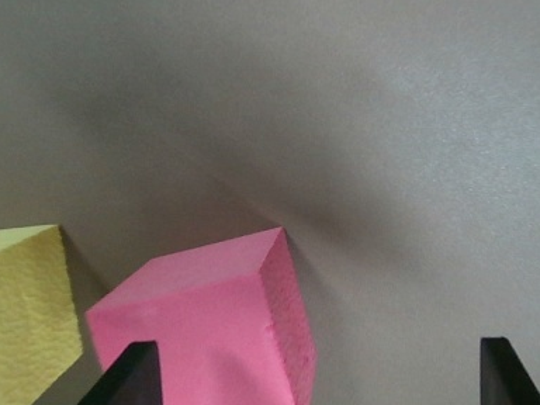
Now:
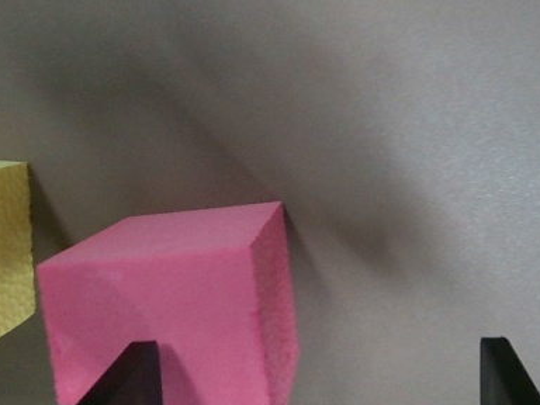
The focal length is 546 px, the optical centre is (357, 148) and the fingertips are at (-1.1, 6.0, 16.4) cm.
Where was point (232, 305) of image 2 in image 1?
[250, 323]
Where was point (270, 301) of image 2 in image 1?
[283, 315]
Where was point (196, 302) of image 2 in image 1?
[220, 324]
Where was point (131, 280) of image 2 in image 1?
[163, 313]
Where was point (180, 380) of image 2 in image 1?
[214, 391]
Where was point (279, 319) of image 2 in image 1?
[293, 329]
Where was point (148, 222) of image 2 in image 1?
[170, 261]
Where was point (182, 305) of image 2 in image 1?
[209, 329]
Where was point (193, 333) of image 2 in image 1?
[221, 351]
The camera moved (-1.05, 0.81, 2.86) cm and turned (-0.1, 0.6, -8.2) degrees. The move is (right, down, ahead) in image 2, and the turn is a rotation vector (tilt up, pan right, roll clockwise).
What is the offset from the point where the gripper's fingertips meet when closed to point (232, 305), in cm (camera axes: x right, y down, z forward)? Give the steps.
Match in image 1: (250, 323)
Lens distortion: small
Without the rotation = (250, 323) rotated by (0.1, -0.6, 8.2) degrees = (220, 305)
Disparity in x = 220 - 232 = -12 px
Pixels from centre = 220 - 357 = -137 px
Depth = (focal length * move right - pixels from centre * move ahead) / disparity = (546 * (-1.05) - (-137) * 2.86) / (-12) = (-573.3 - (-391.82)) / (-12) = -181.48 / (-12) = 15.1 cm
Right of the camera = (x - centre x) * depth / focal length = (232 - 357) * 15.1 / 546 = -3.5 cm
Down from the camera = (y - centre y) * depth / focal length = (305 - 148) * 15.1 / 546 = 4.3 cm
From the fingertips = (right, down, depth) - fingertips = (-3.5, 4.3, 15.1) - (-1.1, 6.0, 16.4) = (-2.4, -1.7, -1.3) cm
Would the fingertips close on that exact spot? maybe
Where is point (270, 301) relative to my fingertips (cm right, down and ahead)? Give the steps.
Match in image 1: (283, 315)
Lens distortion: small
Without the rotation = (283, 315) rotated by (0.1, -0.6, 8.2) degrees = (254, 302)
Disparity in x = 254 - 270 = -16 px
Pixels from centre = 254 - 357 = -103 px
Depth = (focal length * move right - pixels from centre * move ahead) / disparity = (546 * (-1.05) - (-103) * 2.86) / (-16) = (-573.3 - (-294.58)) / (-16) = -278.72 / (-16) = 17.4 cm
Right of the camera = (x - centre x) * depth / focal length = (270 - 357) * 17.4 / 546 = -2.8 cm
Down from the camera = (y - centre y) * depth / focal length = (301 - 148) * 17.4 / 546 = 4.9 cm
From the fingertips = (right, down, depth) - fingertips = (-2.8, 4.9, 17.4) - (-1.1, 6.0, 16.4) = (-1.7, -1.1, 1.0) cm
Would the fingertips close on that exact spot? maybe
